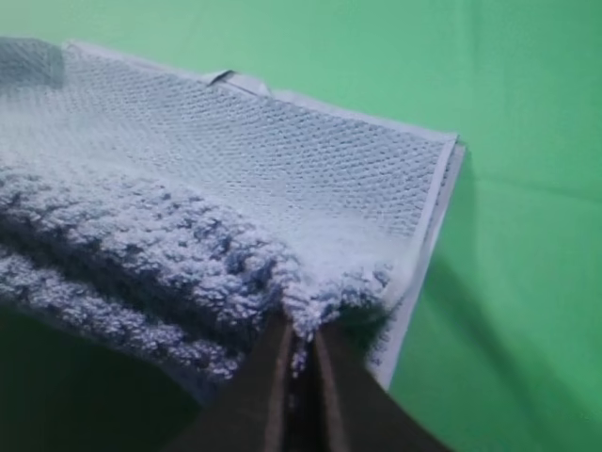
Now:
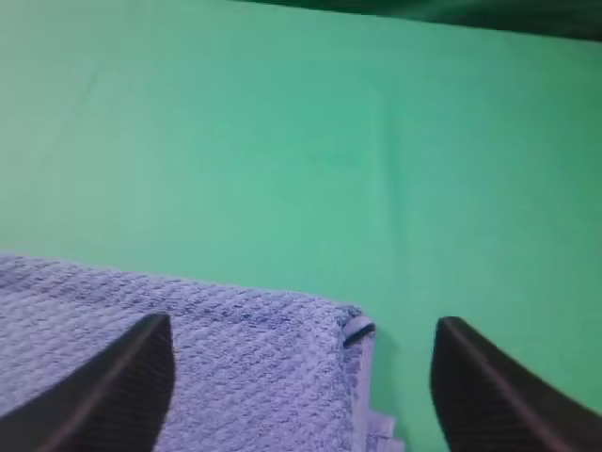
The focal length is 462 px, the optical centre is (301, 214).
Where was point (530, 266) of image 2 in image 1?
[576, 44]
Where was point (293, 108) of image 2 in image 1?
out of view
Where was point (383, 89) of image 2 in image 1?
out of view
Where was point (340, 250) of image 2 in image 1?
[423, 36]
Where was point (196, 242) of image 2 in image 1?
[309, 32]
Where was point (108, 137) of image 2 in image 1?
out of view
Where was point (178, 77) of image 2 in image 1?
out of view
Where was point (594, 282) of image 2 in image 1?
out of view
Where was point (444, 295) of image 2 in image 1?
[504, 63]
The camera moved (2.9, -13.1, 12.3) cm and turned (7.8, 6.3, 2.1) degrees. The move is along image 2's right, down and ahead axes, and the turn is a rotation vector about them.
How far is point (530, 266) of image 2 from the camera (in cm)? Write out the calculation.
Same point in image 1: (576, 44)
Lens distortion: small
Corrected for the turn = (576, 44) rotated by (-7.8, -6.3, -2.1) degrees = (498, 111)
Disparity in y = 111 - 266 = -155 px
Pixels from centre = 111 - 214 = -103 px
Depth = (focal length × move down - pixels from centre × move ahead) / disparity = (462 × (-13.1) - (-103) × 12.3) / (-155) = (-6052.2 - (-1266.9)) / (-155) = -4785.3 / (-155) = 30.9 cm
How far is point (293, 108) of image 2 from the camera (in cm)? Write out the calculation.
Same point in image 1: out of view, so can't triangulate
Estimated depth ≈ 39.8 cm
